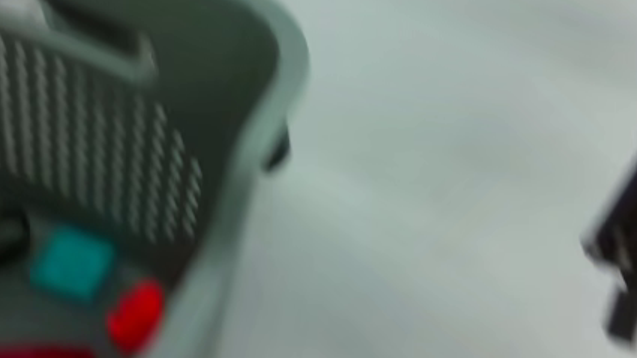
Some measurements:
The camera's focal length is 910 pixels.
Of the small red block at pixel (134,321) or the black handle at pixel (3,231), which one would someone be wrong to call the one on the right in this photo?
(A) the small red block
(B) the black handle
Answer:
B
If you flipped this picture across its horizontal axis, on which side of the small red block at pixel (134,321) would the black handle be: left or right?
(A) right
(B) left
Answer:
B
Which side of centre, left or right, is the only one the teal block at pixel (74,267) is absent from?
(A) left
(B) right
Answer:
B
